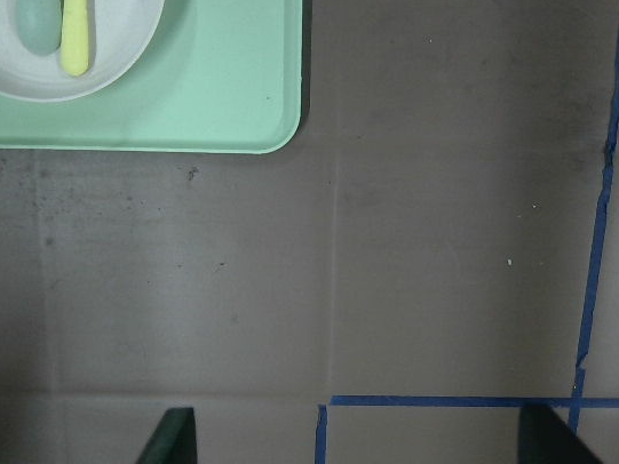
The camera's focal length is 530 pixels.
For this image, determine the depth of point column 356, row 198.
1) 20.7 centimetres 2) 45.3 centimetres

2

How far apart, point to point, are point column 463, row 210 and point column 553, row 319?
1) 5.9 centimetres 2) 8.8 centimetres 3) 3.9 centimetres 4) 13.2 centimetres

4

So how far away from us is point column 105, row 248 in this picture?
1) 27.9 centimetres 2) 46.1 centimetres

2

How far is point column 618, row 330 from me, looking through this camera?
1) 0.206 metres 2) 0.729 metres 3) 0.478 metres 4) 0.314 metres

3

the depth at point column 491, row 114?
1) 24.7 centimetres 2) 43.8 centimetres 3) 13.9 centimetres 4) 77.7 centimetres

2

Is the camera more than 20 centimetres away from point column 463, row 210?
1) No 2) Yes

2

